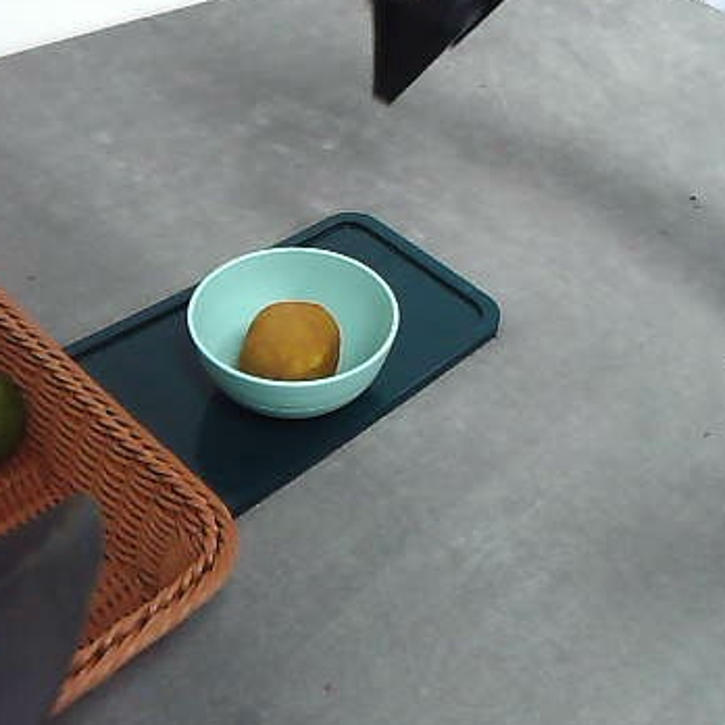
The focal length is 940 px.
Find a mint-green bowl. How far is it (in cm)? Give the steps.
Position in the image: (261, 278)
Opposite edges: (190, 333), (394, 333)
Size in pixels = 394 − 190 = 204 px
Actual size ≈ 12.0 cm
Depth = focal length × actual size / size in pixels = 940 × 12.0 / 204 = 55.3 cm
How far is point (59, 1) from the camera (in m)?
0.860
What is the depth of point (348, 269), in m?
0.600
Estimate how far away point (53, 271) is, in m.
0.641
